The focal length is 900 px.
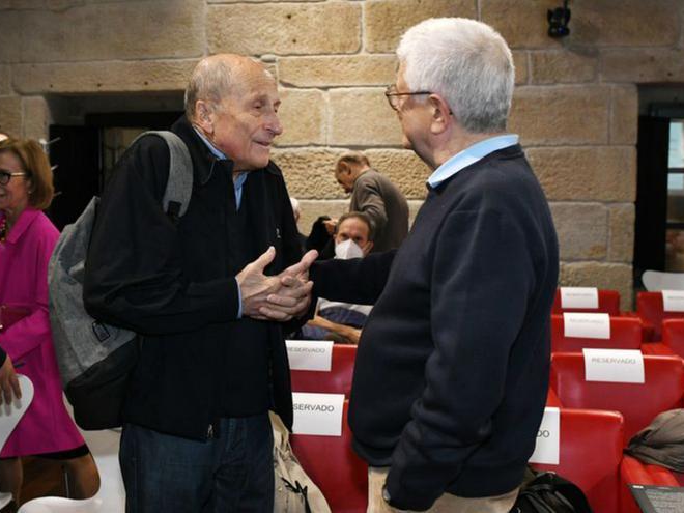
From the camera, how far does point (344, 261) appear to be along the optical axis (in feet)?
6.97

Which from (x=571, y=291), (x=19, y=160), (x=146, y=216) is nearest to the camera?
(x=146, y=216)

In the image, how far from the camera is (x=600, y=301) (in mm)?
5263

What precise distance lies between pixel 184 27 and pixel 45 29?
1082 mm

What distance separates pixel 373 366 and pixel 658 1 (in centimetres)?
553

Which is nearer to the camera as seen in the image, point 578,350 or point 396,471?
point 396,471

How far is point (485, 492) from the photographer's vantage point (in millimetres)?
1559

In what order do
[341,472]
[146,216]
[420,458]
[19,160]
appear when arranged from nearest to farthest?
[420,458]
[146,216]
[341,472]
[19,160]

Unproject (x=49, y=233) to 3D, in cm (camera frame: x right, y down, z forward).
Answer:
(-97, -8, 294)

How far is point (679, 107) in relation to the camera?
7.21m

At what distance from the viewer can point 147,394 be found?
6.00 feet

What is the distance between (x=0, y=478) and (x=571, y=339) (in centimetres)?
242

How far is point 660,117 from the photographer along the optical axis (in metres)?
7.13

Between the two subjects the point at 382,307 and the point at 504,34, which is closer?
the point at 382,307

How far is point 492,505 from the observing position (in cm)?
160

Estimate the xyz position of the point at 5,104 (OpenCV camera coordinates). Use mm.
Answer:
(-2552, -1157, 6747)

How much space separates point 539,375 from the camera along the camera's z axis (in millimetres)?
1580

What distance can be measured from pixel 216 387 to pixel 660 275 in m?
5.08

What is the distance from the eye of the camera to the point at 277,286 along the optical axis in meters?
1.83

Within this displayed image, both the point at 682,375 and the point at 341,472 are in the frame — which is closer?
the point at 341,472

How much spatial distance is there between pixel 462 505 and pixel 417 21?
531 cm

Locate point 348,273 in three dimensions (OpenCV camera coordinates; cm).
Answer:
(2, 4, 210)

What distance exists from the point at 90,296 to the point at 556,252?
34.3 inches
